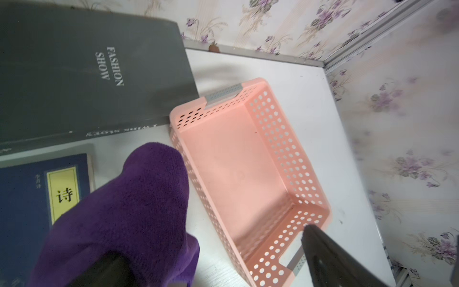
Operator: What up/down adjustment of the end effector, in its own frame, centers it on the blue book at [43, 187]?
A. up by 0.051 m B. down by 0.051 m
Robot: B. down by 0.051 m
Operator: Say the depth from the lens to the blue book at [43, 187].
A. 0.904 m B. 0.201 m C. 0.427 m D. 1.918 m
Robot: B. 0.201 m
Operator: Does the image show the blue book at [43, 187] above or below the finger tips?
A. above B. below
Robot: A. above
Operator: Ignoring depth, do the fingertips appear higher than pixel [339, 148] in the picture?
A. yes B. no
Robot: B. no
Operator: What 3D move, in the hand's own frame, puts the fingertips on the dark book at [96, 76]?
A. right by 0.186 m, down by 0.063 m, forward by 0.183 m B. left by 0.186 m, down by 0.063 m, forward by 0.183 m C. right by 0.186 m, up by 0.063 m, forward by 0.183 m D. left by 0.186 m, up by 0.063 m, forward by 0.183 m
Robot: D. left by 0.186 m, up by 0.063 m, forward by 0.183 m
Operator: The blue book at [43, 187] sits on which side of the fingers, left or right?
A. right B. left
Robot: B. left
